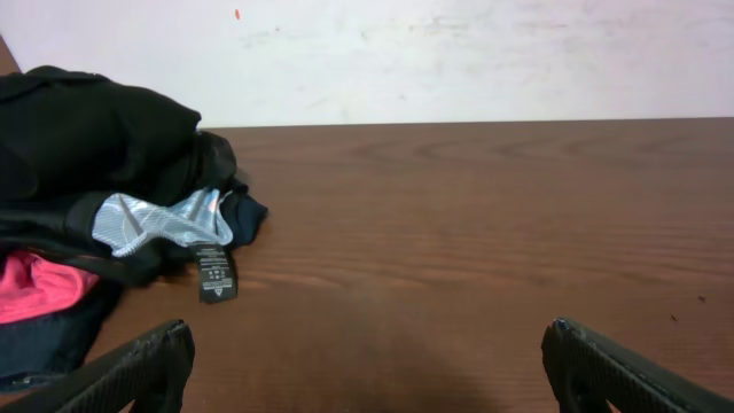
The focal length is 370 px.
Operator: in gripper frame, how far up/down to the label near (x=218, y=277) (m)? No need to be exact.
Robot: Down 0.11 m
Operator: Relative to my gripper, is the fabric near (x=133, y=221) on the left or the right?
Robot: Left
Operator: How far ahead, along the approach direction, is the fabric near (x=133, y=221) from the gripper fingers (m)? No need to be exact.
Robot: Approx. 0.17 m
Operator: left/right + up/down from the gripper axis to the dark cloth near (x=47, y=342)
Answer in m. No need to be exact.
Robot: Left 0.22 m, then down 0.12 m
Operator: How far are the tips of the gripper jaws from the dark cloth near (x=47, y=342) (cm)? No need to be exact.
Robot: Approx. 27 cm
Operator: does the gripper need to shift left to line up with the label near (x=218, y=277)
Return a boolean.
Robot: True
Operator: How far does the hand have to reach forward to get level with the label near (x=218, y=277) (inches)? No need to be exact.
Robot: Approx. 7 in
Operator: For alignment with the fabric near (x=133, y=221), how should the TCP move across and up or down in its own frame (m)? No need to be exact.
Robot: Left 0.18 m, then down 0.06 m
